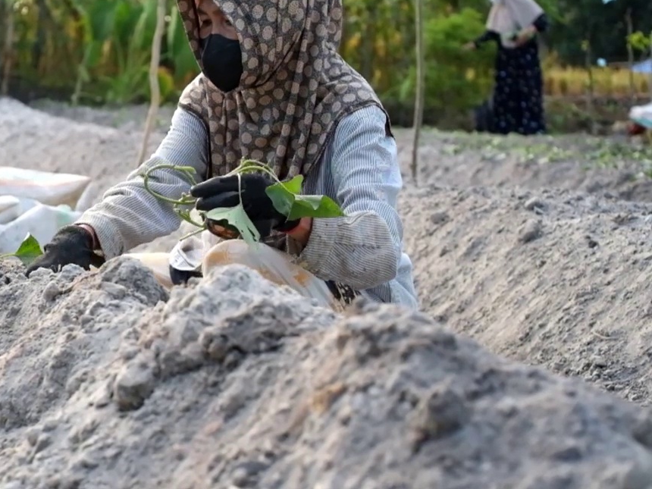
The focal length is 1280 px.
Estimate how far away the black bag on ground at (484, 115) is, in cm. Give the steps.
Endpoints: (487, 99), (488, 131)
Real size: about 33.6 cm
Apparent size = sqrt((488 - 487)^2 + (131 - 99)^2) = 32 px
Distance from the camera = focal length * real size / apparent size = 1280 * 33.6 / 32 = 1344.0 cm
